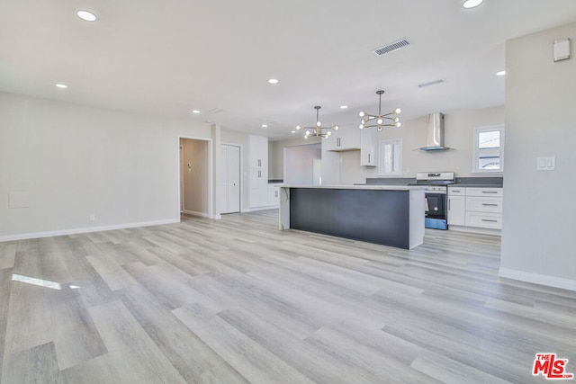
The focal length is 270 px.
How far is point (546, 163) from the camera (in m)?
2.63
